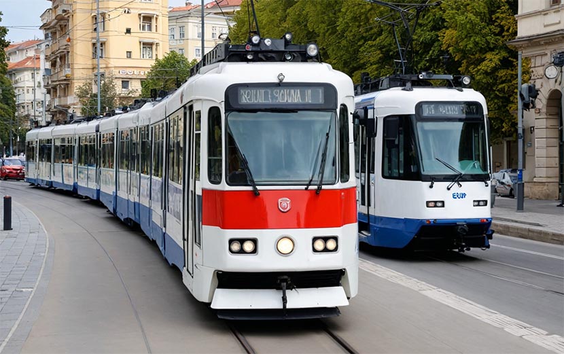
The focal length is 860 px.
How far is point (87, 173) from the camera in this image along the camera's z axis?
104ft

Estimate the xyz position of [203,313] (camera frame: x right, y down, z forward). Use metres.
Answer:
(-0.95, 1.65, 10.33)

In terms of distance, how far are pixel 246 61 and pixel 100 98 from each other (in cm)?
6195

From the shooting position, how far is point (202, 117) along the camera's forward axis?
372 inches

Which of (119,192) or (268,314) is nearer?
(268,314)

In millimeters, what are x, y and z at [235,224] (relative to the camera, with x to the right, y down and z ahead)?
(-486, 496, 8922)

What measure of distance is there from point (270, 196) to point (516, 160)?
122 feet

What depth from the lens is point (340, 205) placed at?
9.15m

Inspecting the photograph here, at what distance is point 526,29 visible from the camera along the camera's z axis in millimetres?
35000

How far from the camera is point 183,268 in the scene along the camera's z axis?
431 inches

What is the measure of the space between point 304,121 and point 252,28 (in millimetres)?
40260

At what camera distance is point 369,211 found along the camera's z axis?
16000 millimetres

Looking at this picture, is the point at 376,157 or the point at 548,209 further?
the point at 548,209

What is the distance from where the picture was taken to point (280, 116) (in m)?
9.19

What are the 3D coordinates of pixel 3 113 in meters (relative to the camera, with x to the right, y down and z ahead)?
(-19.44, -4.41, 59.75)

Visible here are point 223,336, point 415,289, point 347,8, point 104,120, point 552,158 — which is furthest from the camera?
point 347,8

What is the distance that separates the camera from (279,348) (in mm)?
8430

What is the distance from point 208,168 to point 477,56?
29.3m

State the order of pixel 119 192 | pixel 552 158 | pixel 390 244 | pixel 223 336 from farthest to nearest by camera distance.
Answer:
pixel 552 158
pixel 119 192
pixel 390 244
pixel 223 336

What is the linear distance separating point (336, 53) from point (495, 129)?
375 inches

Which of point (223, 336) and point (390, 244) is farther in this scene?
point (390, 244)

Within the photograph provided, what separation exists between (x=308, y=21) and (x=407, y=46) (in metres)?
24.5

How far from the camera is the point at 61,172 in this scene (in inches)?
1523
